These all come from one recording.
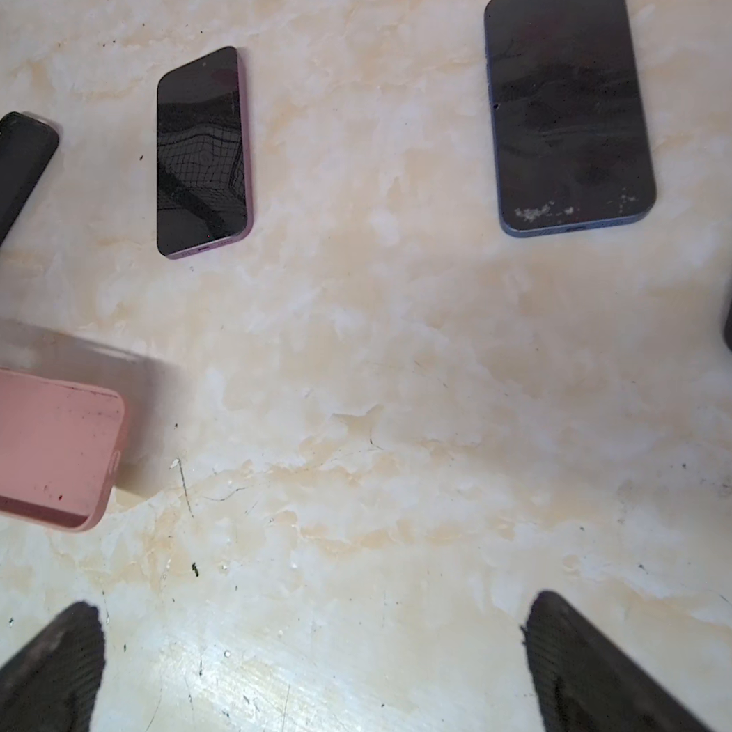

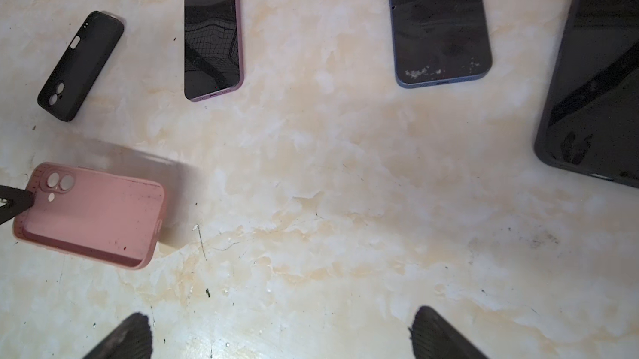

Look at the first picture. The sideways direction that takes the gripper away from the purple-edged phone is right.
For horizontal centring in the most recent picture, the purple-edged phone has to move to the right.
